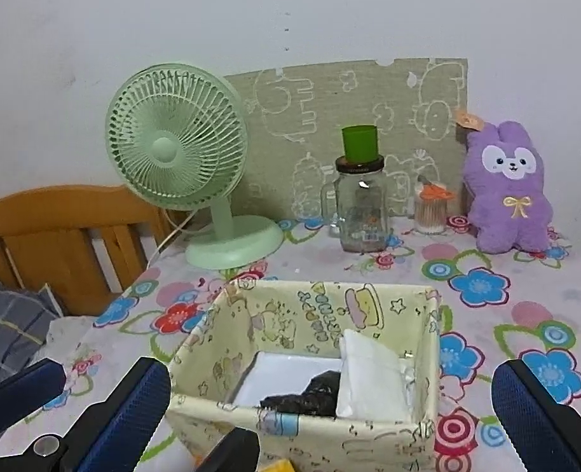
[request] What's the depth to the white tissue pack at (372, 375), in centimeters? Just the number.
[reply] 29.7
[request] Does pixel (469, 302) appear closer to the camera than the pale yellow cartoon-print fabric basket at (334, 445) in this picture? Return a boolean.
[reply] false
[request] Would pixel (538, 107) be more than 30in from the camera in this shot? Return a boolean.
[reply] false
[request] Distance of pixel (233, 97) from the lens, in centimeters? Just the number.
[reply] 48.0
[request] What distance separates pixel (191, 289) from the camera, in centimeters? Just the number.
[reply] 57.0
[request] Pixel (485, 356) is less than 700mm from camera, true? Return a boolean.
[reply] true
